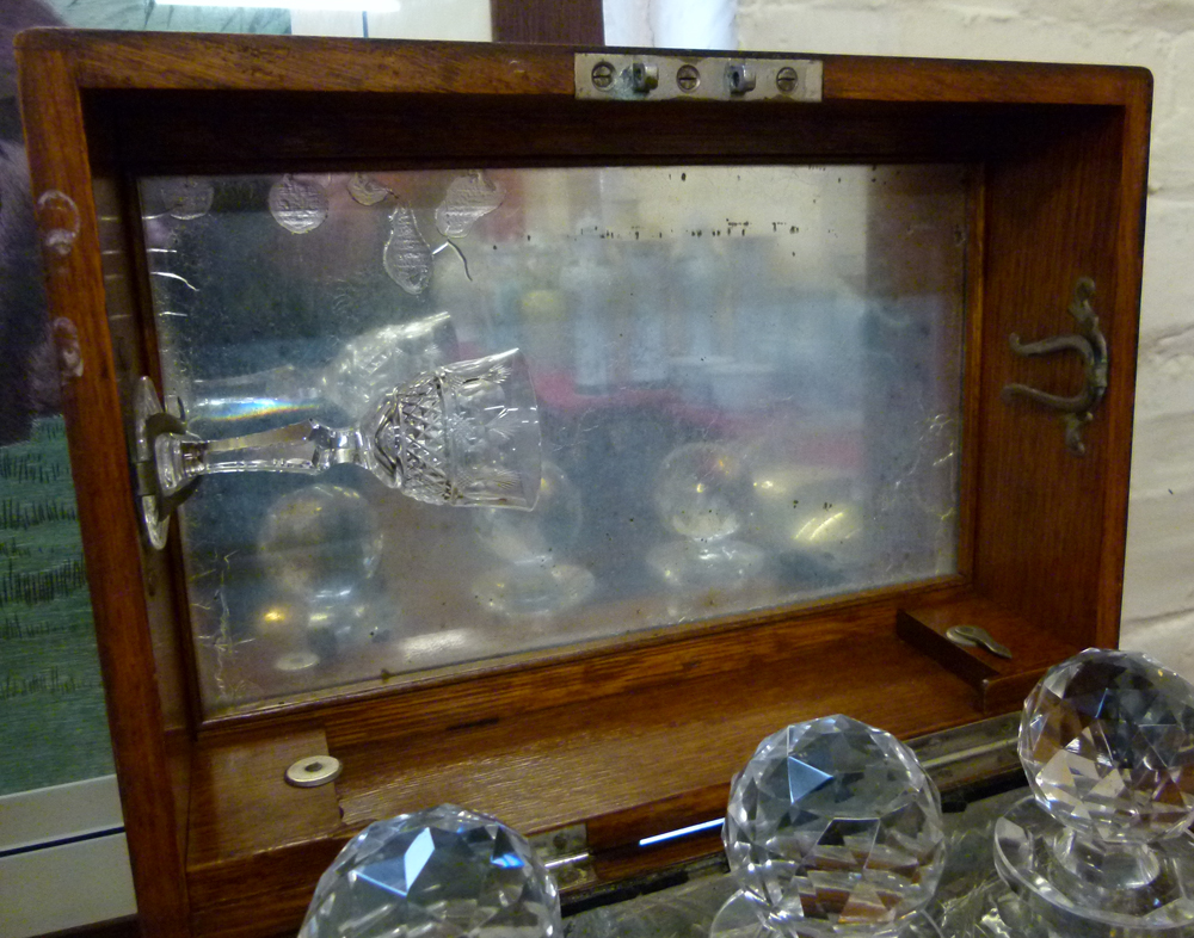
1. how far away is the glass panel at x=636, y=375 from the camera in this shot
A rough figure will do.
424 mm
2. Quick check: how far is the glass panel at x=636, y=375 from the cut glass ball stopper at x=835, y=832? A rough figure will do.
166 mm
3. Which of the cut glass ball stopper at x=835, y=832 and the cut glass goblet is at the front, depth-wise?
the cut glass ball stopper
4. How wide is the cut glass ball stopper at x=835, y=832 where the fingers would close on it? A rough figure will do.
52 mm
